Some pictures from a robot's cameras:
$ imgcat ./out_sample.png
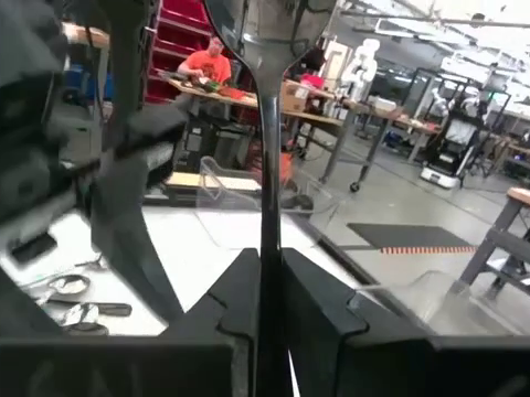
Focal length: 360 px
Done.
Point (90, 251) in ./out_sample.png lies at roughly 0.48 m from the camera.
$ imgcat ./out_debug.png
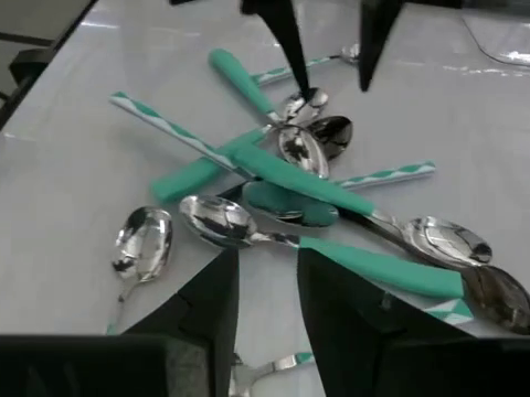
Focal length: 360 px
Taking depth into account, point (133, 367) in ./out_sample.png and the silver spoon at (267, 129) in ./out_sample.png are 0.08 m apart.
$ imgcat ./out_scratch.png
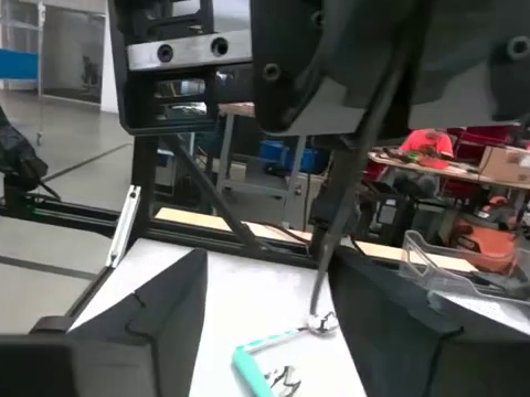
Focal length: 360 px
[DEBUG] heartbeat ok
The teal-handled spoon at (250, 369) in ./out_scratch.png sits 0.39 m from the camera.
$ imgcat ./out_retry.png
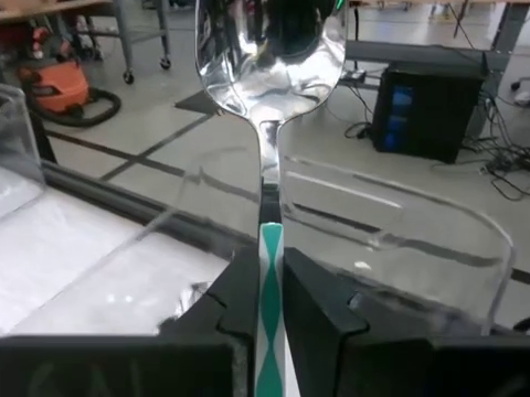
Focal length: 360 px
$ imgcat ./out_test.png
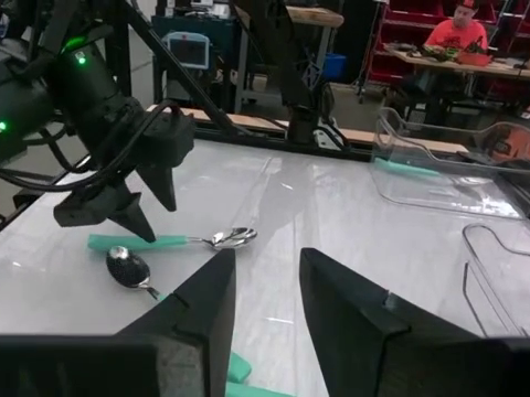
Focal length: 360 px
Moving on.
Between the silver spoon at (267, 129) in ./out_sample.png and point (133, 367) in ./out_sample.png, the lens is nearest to point (133, 367) in ./out_sample.png.
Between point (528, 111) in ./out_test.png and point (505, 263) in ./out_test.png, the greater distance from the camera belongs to point (528, 111) in ./out_test.png.
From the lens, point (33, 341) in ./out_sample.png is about 0.03 m away.
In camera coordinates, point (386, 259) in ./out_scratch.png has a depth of 0.76 m.
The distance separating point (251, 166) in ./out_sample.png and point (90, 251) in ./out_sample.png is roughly 2.93 m.
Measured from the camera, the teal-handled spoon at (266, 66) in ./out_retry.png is 0.12 m away.
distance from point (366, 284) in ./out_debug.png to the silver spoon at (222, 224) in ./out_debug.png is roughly 0.16 m
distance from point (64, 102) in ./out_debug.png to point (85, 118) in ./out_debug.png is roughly 0.03 m
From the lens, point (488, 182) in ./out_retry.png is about 2.01 m away.
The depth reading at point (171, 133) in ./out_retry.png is 2.45 m.
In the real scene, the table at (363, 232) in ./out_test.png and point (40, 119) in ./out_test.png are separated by 0.40 m, point to point.
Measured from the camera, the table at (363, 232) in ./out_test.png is 0.50 m away.
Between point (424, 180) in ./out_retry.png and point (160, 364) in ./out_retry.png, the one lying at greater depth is point (424, 180) in ./out_retry.png.
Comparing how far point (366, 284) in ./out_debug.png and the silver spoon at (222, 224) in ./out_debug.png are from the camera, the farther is the silver spoon at (222, 224) in ./out_debug.png.
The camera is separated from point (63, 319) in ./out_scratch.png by 0.42 m.
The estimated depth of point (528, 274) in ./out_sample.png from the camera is 2.67 m.
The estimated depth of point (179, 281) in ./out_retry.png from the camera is 0.28 m.
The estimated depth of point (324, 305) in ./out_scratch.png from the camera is 0.58 m.
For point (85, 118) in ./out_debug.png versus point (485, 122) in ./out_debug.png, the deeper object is point (485, 122) in ./out_debug.png.
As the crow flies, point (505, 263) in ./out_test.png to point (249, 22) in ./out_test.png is 0.46 m.
